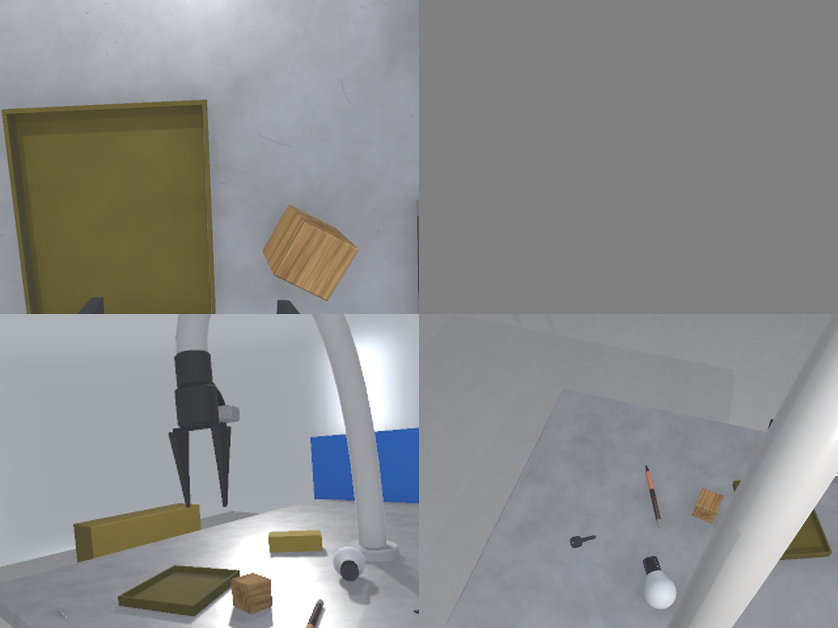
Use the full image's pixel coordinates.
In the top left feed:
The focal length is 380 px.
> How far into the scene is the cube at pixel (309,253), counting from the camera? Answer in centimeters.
24.4 cm or so.
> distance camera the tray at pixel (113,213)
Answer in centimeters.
Looks like 27.0 cm.
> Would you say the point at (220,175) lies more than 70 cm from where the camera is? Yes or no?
no
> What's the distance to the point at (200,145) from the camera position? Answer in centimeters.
About 26.5 cm.
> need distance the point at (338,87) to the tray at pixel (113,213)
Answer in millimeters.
~179 mm
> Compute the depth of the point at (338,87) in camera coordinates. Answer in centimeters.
The depth is 26.7 cm.
